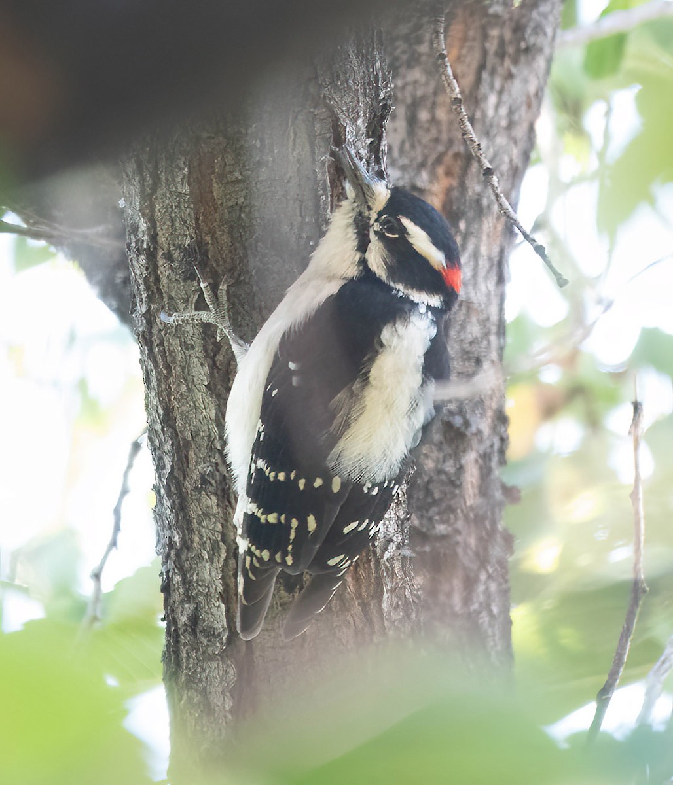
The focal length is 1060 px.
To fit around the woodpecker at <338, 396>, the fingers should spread 6 centimetres.
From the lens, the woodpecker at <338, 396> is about 31 centimetres away.
